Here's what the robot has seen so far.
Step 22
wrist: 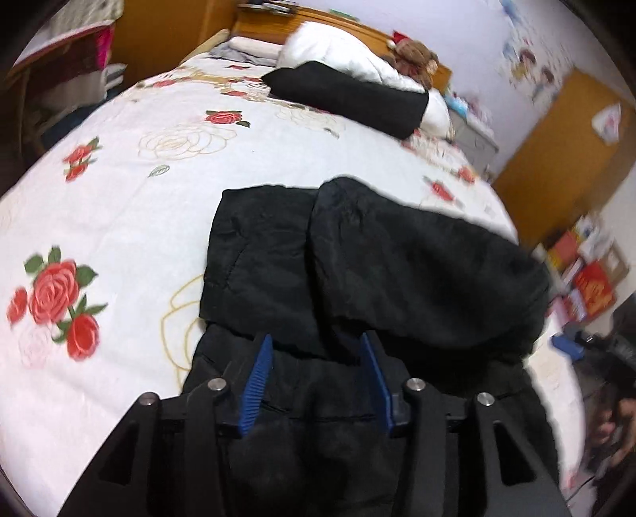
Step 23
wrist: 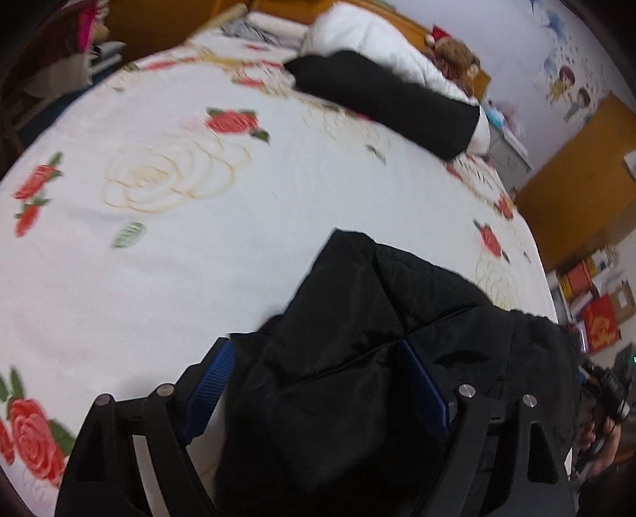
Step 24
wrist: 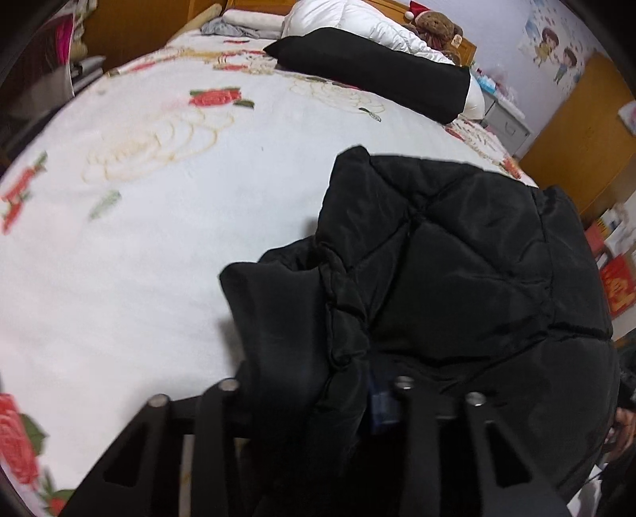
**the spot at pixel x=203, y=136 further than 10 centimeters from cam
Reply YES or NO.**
YES

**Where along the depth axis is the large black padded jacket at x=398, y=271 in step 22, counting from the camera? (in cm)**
approximately 18.5 centimeters

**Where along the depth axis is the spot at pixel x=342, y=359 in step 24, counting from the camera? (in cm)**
approximately 9.2 centimeters

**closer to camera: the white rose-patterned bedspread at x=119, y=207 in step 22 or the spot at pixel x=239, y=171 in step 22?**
the white rose-patterned bedspread at x=119, y=207 in step 22

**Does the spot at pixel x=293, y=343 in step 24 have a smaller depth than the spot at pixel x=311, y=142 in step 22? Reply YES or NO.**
YES

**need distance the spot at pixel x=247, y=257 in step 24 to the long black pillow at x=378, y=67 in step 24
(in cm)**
approximately 57.9 centimeters

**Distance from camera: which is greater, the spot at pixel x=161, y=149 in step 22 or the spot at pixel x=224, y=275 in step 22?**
the spot at pixel x=161, y=149 in step 22

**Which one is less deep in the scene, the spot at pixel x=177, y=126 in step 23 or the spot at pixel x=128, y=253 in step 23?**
the spot at pixel x=128, y=253 in step 23

